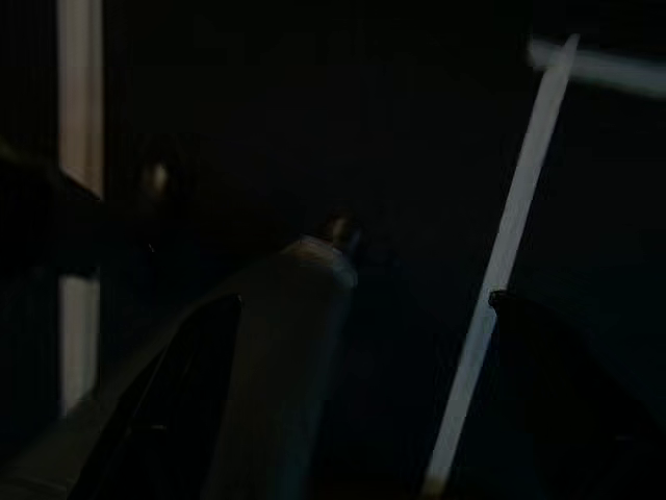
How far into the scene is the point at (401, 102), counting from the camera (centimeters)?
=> 55.1 cm
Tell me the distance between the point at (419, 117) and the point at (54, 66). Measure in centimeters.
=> 50.0 cm
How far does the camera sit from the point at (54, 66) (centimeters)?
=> 57.0 cm
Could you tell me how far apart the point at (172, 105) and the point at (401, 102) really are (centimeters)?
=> 30.8 cm
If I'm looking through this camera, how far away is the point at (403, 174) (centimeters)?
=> 56.3 cm
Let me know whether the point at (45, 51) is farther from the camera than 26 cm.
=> Yes
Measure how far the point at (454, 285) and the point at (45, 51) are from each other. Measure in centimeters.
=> 64.6 cm
